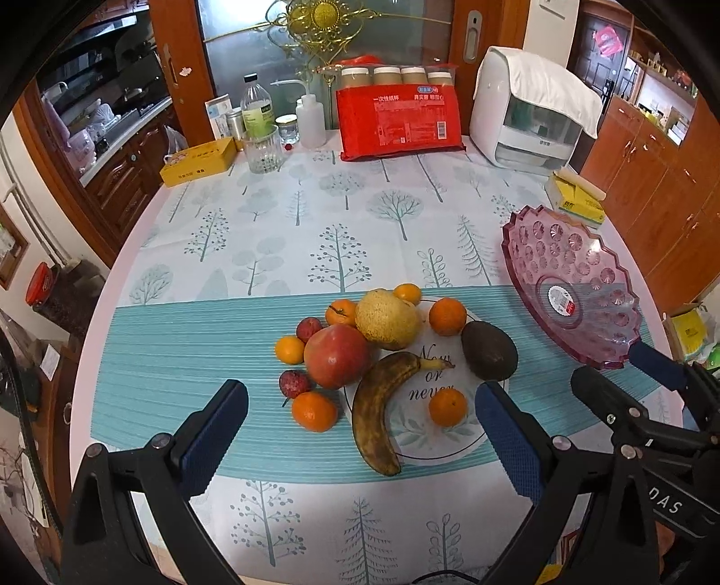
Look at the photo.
Estimate the camera's range to pixel (303, 464). (in centimetres) Leave out the unit.
=> 24.8
Camera distance of pixel (441, 492), in centimetres? Leave out the unit.
=> 23.0
Which lies at a shorter distance from the camera: pixel (320, 457) or pixel (456, 381)?
=> pixel (320, 457)
whats closer to the camera pixel (561, 388) or pixel (590, 259)
=> pixel (561, 388)
Less than 10 cm from the camera: is that where pixel (305, 396) is?
=> No
Can you estimate how far pixel (320, 457) is from pixel (561, 388), in centimetres? Leave out the unit.
=> 31.0
